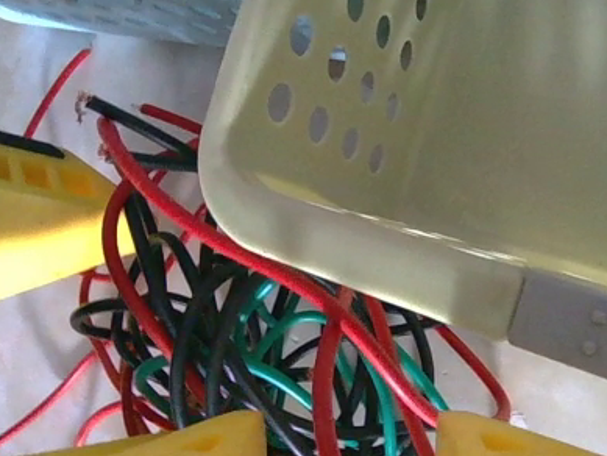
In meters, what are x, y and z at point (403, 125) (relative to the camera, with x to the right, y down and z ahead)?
(0.029, -0.029, 0.175)

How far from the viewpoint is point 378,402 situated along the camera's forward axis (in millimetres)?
160

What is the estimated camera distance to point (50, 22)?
0.852 ft

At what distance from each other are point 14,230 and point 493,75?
0.142m

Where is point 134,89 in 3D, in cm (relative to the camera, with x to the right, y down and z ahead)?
(-6.6, -5.5, 24.6)

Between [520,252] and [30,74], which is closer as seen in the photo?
[520,252]

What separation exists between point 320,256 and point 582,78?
10.5cm

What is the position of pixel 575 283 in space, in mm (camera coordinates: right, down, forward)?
(38, 8, 84)

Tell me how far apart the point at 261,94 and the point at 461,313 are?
0.059 metres

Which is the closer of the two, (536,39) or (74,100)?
(536,39)

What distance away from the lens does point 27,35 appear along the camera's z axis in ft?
0.929

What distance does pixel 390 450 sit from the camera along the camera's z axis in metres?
0.159

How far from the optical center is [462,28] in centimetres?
18.1

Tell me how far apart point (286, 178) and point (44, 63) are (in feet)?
0.621

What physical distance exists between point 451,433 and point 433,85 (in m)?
0.123

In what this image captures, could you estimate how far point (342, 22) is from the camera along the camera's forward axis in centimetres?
13.7

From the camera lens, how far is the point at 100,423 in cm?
23.0

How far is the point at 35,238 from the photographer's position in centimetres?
18.0

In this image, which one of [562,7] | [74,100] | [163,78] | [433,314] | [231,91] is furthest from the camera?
[74,100]

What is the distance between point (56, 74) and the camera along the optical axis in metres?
0.270

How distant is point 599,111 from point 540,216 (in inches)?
1.27

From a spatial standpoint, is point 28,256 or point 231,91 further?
point 28,256

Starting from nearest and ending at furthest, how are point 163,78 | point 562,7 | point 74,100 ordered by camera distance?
1. point 562,7
2. point 163,78
3. point 74,100
